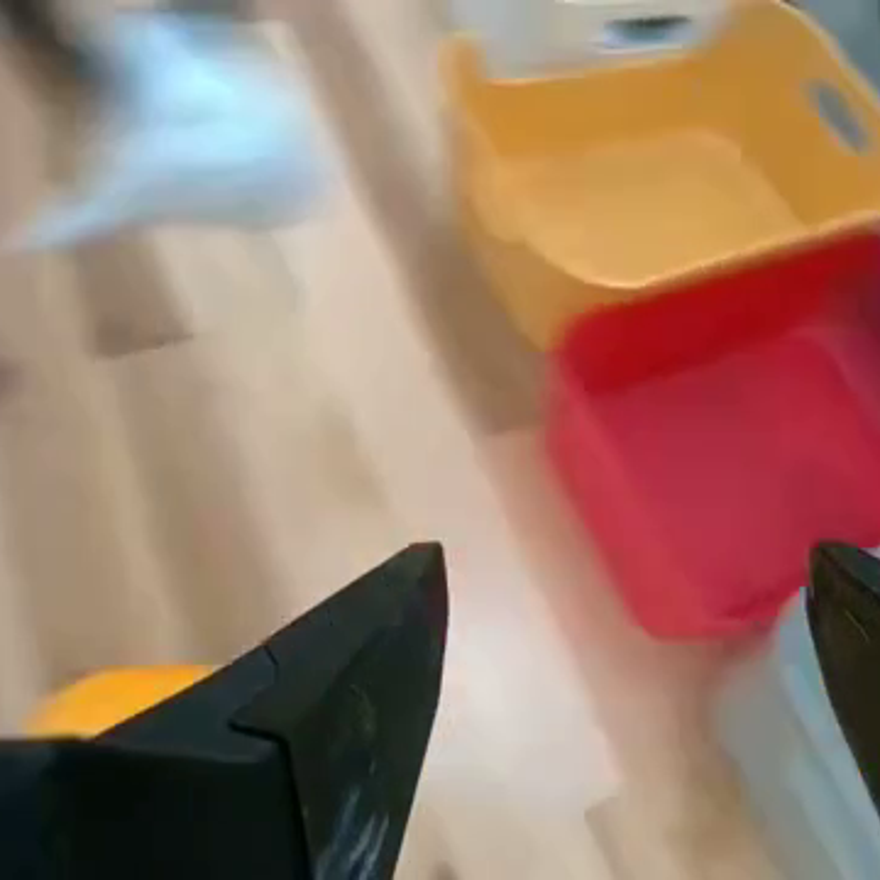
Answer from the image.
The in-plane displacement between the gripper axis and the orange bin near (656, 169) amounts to 1.7 inches to the right and 1.7 inches up.
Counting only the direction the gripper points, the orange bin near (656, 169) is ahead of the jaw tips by 14.3 inches.
